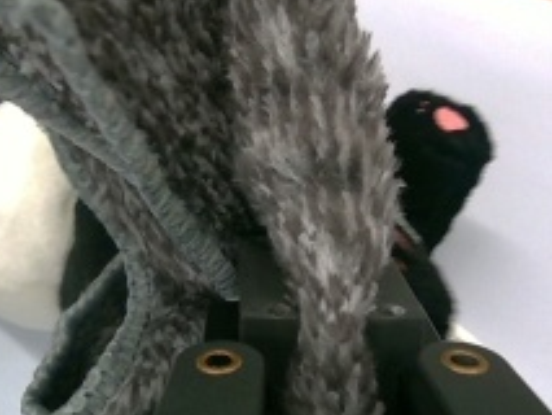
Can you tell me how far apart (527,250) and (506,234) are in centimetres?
1.1

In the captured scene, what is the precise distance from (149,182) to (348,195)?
33 millimetres

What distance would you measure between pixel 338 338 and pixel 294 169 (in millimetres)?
27

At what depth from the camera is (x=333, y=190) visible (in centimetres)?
8.8

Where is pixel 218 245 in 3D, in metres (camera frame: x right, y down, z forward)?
(-0.011, 0.007, 0.107)

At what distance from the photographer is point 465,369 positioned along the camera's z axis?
70 millimetres

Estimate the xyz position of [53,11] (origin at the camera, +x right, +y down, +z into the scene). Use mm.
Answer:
(-32, -28, 80)

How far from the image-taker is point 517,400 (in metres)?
0.064

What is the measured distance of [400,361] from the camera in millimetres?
79

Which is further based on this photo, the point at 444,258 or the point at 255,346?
the point at 444,258

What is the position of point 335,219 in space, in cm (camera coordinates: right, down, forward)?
(0.9, 0.2, 8.6)

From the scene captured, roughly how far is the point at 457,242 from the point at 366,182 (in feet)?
0.634

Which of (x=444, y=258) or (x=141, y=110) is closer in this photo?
(x=141, y=110)

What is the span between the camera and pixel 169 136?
0.095 metres

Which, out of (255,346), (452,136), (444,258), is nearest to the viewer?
(255,346)

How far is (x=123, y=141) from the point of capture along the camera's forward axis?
0.090 metres

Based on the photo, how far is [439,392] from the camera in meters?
0.065

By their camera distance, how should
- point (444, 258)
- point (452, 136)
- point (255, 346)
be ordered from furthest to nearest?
1. point (444, 258)
2. point (452, 136)
3. point (255, 346)

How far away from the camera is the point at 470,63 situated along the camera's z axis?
0.996 ft

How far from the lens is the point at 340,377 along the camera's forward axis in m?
0.076

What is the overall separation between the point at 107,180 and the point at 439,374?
0.076m

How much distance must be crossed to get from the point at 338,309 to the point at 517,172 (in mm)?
224
